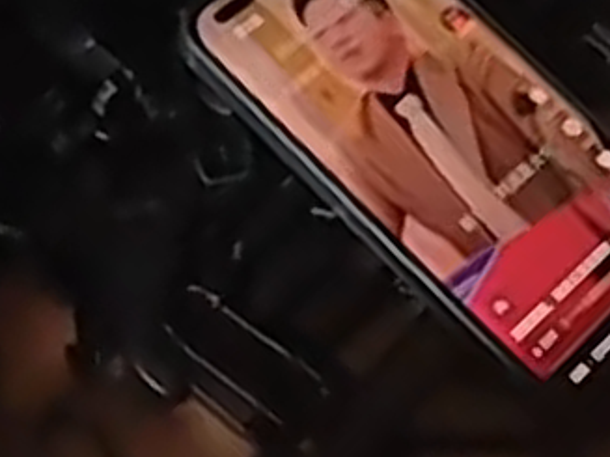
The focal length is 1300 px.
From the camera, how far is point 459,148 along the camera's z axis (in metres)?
0.366

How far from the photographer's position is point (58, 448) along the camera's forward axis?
346 mm

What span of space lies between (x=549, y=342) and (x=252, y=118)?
102 mm

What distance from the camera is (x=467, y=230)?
35.6 centimetres

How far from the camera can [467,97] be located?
1.224ft

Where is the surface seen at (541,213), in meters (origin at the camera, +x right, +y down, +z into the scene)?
(0.066, -0.004, 0.363)

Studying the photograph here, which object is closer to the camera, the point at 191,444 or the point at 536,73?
the point at 191,444

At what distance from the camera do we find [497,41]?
383mm

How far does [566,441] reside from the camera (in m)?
0.344

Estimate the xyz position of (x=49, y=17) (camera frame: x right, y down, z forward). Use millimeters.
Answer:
(-75, -62, 383)

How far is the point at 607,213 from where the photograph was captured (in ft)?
1.202

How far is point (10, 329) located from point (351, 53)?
124 mm

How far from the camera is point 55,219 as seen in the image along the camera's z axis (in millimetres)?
367

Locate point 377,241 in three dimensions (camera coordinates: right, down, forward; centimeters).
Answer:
(2.0, 0.4, 35.3)

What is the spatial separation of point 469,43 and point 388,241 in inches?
2.71

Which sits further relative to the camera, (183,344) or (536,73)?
(536,73)

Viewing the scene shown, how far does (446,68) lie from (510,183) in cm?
3.9

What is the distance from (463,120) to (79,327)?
123 mm

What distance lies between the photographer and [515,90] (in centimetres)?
37.8

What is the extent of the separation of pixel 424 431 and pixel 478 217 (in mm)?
61
